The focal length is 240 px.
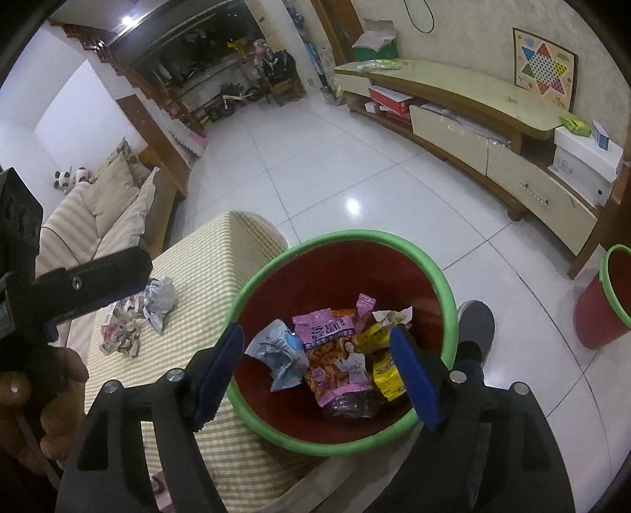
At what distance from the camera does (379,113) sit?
126.5 cm

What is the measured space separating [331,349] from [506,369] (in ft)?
1.824

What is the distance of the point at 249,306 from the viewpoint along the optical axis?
28.8cm

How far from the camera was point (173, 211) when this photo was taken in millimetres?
1671

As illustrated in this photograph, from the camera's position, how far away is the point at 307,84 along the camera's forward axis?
92.30 inches

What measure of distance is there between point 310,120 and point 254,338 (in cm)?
200.4

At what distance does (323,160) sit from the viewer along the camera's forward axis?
1.322 metres

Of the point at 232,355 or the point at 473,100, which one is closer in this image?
the point at 232,355

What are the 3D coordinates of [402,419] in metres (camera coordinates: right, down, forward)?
(0.069, 0.123, 0.157)

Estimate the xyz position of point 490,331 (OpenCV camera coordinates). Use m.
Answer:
(0.459, 0.174, 0.501)

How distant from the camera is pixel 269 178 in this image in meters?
1.418

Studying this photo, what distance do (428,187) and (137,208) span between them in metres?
1.521

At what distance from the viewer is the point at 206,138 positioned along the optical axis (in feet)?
9.600

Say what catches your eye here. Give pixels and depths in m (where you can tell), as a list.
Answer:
- crumpled silver-blue wrapper [282,353]: 0.292 m
- dark shoe [475,328]: 0.504 m
- pink noodle packet [335,355]: 0.313 m
- sofa [103,209]

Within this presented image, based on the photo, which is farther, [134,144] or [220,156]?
[220,156]

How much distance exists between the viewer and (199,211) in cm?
154.0

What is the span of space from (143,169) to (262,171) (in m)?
0.956

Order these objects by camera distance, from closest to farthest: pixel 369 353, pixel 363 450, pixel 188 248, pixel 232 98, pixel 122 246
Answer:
pixel 363 450 → pixel 369 353 → pixel 188 248 → pixel 122 246 → pixel 232 98
